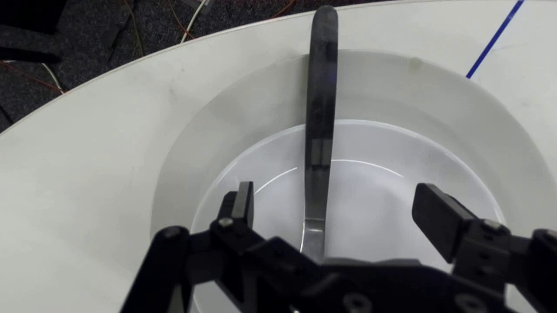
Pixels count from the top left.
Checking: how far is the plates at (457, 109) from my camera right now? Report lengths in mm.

168 mm.

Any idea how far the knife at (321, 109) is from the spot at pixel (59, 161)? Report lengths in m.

0.197 m.

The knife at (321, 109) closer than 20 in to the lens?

Yes.

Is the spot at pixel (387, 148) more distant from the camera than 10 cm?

Yes.

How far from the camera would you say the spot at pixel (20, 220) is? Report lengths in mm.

250 mm.

